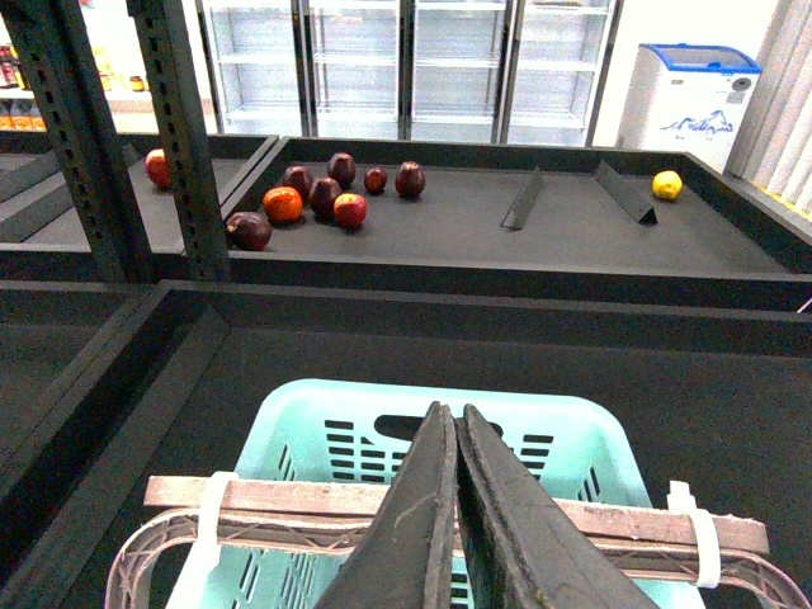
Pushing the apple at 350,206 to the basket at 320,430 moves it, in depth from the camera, closer
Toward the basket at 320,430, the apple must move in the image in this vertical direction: down.
